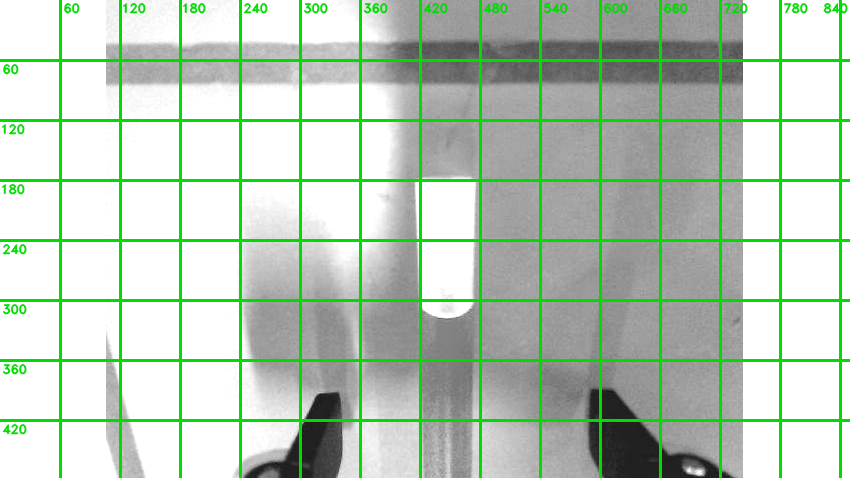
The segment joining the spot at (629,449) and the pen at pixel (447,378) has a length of 2.0 inches.
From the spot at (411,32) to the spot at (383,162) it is 1.3 inches.
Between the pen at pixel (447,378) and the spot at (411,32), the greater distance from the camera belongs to the pen at pixel (447,378).
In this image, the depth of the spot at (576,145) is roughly 4.8 inches.
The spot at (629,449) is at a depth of 4.6 inches.
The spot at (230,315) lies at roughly 5.5 inches from the camera.
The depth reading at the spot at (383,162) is 4.9 inches.
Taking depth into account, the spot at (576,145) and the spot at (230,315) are 4.4 inches apart.
